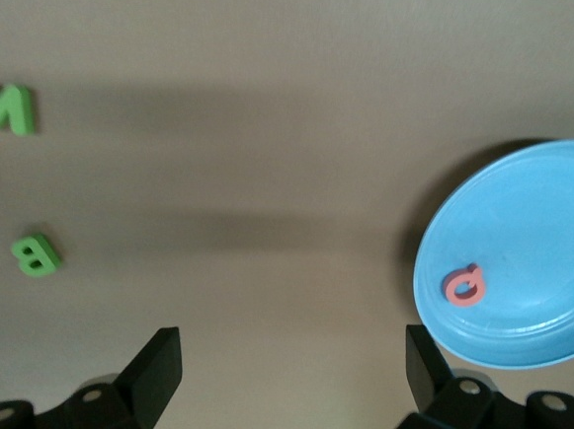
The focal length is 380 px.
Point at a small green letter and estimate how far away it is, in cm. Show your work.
Location: (34, 251)
Edges: (26, 237), (46, 275)
Size in pixels = √((46 − 26)² + (275 − 237)²) = 43 px
Physical size ≈ 3.2 cm
Depth = focal length × physical size / size in pixels = 380 × 3.2 / 43 = 28.3 cm
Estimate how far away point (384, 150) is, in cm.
27.5
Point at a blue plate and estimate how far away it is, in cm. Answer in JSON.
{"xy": [540, 219], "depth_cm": 29.5}
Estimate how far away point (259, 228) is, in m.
0.292
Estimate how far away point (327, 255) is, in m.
0.303
